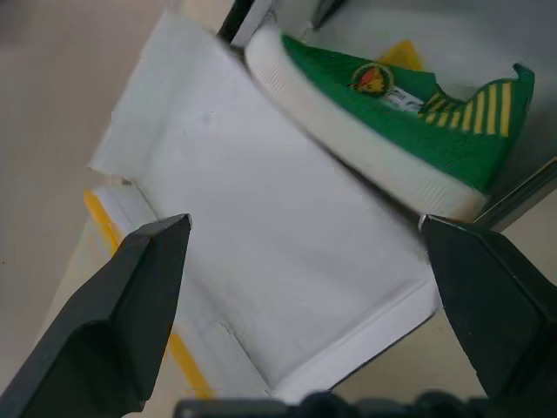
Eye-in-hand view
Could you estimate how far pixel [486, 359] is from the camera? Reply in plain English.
That's 0.071 meters.
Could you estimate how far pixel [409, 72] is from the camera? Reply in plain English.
That's 0.157 meters.
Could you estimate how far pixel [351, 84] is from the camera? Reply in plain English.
That's 0.163 meters.
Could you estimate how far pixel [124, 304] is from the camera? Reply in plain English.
That's 0.060 meters.
